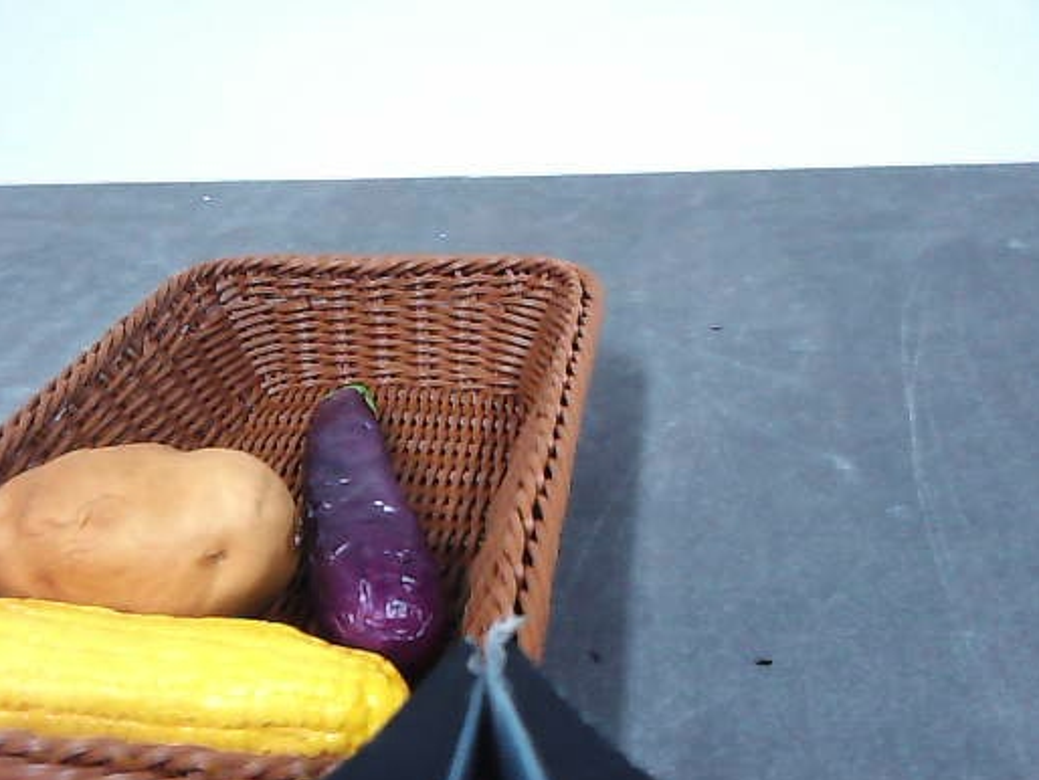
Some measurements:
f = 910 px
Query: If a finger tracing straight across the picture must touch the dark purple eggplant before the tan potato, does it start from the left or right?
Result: Right.
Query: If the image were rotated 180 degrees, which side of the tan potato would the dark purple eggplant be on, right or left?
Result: Left.
